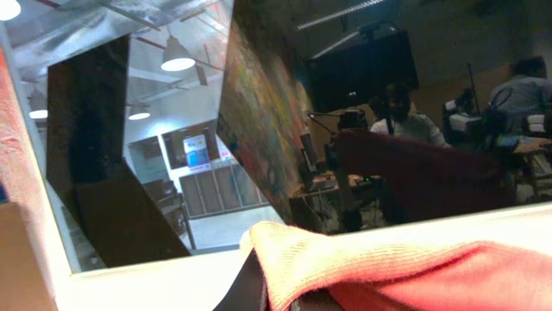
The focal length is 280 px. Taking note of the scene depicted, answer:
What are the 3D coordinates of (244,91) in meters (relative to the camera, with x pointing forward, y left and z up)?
(0.454, 0.055, 0.105)

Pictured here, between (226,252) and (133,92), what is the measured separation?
33.7cm

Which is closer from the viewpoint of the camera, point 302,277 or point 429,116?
point 302,277

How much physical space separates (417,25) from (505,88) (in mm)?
138

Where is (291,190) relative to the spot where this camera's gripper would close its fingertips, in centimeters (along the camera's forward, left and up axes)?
(36.5, -2.3, -2.3)

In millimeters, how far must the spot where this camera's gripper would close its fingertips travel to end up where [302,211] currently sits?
372

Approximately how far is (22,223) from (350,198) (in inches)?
24.41

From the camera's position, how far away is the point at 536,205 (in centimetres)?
36.9

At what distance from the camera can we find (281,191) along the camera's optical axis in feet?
1.524

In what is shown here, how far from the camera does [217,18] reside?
45.0 centimetres

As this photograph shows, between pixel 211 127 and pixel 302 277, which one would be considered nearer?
pixel 302 277

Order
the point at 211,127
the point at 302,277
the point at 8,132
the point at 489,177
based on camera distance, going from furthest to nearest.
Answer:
the point at 8,132 → the point at 211,127 → the point at 489,177 → the point at 302,277

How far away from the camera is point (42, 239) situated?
56.2 cm

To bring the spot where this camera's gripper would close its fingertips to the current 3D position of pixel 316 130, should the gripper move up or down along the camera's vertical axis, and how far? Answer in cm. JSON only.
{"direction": "up", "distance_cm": 7.4}

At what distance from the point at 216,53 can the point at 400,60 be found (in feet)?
0.929

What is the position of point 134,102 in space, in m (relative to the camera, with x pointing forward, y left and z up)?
(0.510, 0.263, 0.098)

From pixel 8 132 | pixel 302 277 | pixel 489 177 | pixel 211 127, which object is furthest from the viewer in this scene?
pixel 8 132

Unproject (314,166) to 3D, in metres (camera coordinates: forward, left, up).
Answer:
(0.444, -0.057, -0.016)

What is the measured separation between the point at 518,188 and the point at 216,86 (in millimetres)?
464

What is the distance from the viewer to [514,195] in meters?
0.374

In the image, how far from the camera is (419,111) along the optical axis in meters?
0.389

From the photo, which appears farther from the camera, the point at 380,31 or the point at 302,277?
the point at 380,31

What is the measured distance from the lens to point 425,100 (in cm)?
38.4

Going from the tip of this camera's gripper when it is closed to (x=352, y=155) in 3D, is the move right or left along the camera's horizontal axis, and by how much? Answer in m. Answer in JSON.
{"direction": "right", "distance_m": 0.113}

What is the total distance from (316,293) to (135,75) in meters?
0.545

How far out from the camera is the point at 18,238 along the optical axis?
0.527 m

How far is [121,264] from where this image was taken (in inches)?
22.28
